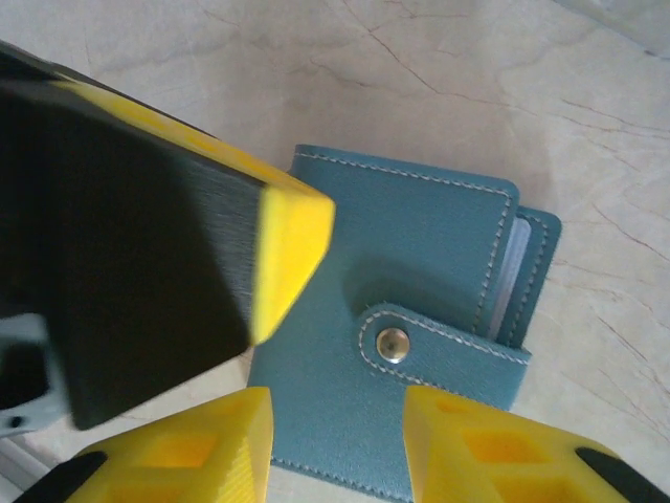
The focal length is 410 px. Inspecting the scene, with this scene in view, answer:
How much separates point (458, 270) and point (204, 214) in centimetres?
7.5

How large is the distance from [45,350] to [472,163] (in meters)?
0.119

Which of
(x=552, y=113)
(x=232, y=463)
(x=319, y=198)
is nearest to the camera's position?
(x=232, y=463)

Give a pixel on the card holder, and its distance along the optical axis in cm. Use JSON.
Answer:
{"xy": [419, 262], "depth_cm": 11.8}

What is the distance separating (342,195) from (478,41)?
64mm

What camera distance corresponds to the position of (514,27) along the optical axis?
0.400 feet

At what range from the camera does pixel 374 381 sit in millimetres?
124

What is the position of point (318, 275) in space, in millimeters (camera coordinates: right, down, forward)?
(-3, 7, 123)

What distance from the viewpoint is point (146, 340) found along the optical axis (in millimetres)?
73

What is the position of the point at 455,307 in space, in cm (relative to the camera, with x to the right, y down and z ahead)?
(3.6, 1.6, 11.8)

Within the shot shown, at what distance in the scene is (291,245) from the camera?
0.279ft

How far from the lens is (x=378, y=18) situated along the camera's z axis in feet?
0.435

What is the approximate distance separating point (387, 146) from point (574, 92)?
0.184 ft

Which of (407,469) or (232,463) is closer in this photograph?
(232,463)

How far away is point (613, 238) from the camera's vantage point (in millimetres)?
119

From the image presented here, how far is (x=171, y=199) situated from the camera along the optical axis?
0.065 meters

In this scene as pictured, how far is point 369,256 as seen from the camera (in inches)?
4.74

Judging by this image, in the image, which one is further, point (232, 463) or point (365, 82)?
point (365, 82)
